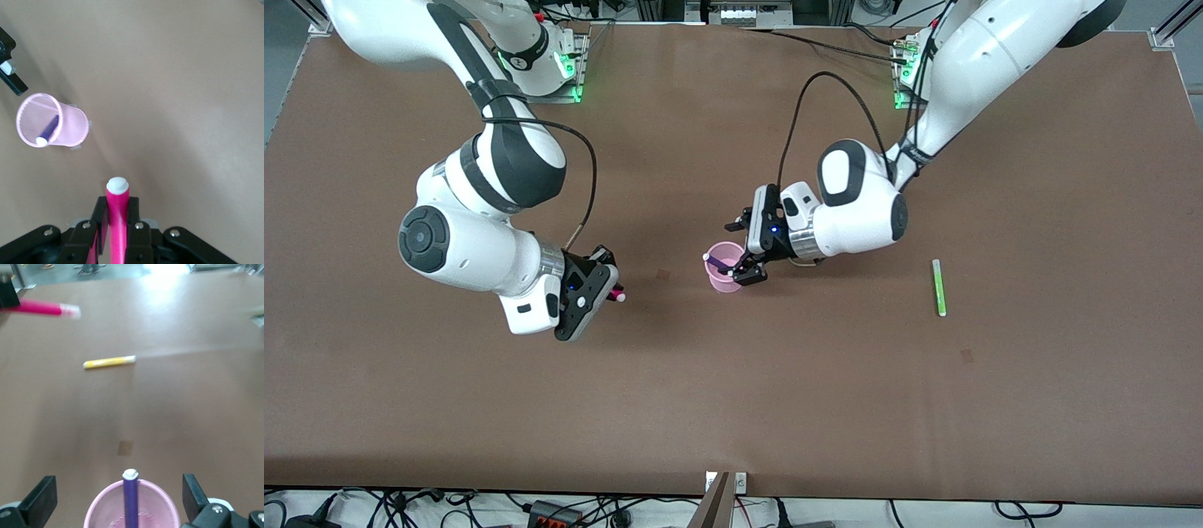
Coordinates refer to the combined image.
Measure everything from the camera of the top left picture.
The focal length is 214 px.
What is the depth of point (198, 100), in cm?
38.0
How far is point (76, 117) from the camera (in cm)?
39.8
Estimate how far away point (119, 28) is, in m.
0.434
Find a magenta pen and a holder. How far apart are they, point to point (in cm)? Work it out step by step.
Magenta pen: pixel (118, 200), depth ~ 14.0 cm
Holder: pixel (69, 130), depth ~ 38.0 cm
Gap across the image ~ 11.5 cm
Depth gap = 38.0 - 14.0 = 24.0 cm
Distance = sqrt(gap across the image**2 + depth gap**2) = sqrt(11.5**2 + 24.0**2) = 26.6 cm
